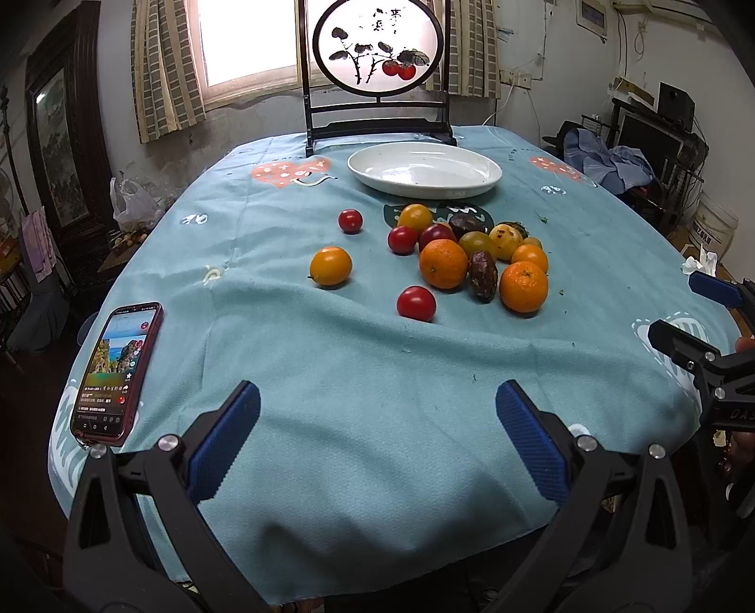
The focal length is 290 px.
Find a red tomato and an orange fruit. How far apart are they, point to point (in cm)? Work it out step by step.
Red tomato: at (415, 303), depth ≈ 22.2 cm
Orange fruit: at (331, 267), depth ≈ 25.4 cm
Offset across the image ≈ 7.8 cm
Depth offset = 25.4 - 22.2 = 3.2 cm
Distance = sqrt(offset across the image^2 + depth offset^2) = sqrt(7.8^2 + 3.2^2) = 8.4 cm
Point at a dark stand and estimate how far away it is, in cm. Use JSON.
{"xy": [378, 71], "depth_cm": 53.2}
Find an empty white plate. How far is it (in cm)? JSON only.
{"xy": [425, 169], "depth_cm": 48.5}
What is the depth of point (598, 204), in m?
0.406
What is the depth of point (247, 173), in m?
0.480
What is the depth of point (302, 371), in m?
0.199
